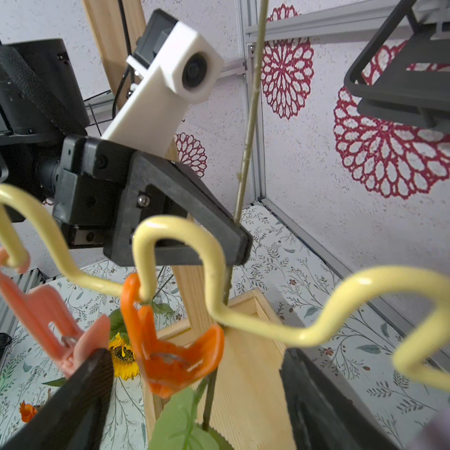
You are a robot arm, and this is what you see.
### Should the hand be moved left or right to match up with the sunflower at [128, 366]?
left

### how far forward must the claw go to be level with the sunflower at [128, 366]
0.229 m

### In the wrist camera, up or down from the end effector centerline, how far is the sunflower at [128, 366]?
0.329 m down

